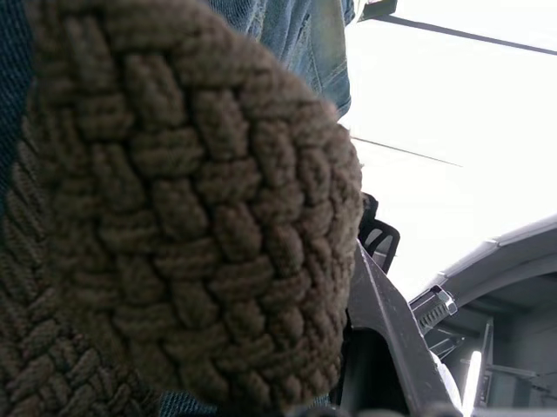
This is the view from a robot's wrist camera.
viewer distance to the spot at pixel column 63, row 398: 2.5 inches
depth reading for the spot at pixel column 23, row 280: 2.5 inches
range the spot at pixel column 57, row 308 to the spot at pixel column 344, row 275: 2.1 inches
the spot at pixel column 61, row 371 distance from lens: 2.5 inches
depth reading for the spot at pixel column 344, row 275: 2.4 inches
